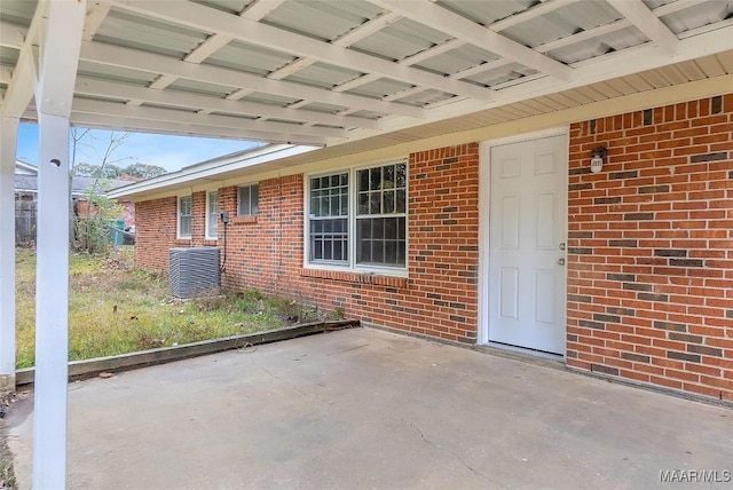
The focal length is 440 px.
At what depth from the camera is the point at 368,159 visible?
623cm

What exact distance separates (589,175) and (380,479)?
3.20 m

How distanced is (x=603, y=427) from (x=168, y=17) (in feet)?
12.2

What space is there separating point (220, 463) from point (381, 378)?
5.82 ft

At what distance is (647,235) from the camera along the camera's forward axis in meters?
3.68

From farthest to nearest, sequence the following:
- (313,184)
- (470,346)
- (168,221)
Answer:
(168,221)
(313,184)
(470,346)

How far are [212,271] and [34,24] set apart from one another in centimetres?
724

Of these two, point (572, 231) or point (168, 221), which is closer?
point (572, 231)

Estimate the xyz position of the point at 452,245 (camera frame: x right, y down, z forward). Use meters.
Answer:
(1.02, 0.01, 5.20)

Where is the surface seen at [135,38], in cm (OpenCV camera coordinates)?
(-149, -134, 284)

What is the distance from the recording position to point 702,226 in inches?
134

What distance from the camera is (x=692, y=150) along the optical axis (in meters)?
3.45

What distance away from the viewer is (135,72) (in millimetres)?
3373

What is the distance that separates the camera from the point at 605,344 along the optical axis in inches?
155

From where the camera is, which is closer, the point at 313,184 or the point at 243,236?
the point at 313,184

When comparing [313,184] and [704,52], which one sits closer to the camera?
[704,52]

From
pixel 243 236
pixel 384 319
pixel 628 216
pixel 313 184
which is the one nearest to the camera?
pixel 628 216

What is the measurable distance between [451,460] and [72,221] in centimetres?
1906

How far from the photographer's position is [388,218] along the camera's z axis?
611cm

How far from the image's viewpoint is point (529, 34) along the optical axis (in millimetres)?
2883

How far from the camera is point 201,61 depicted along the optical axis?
316 cm

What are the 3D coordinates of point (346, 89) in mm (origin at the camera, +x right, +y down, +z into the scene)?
(-174, -1350, 3824)

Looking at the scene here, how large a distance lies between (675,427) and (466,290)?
7.87ft
